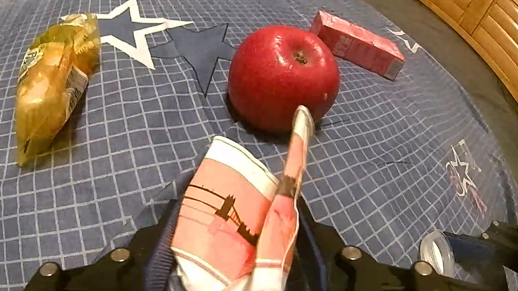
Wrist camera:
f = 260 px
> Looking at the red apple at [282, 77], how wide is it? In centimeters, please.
approx. 7.1 centimeters
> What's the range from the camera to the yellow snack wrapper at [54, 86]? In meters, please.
approx. 0.114 meters
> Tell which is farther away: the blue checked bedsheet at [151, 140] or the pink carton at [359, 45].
the pink carton
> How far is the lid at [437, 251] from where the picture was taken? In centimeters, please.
approx. 12.7 centimeters
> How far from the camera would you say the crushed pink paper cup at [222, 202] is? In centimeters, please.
approx. 10.5 centimeters
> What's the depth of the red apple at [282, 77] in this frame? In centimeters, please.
approx. 13.8 centimeters
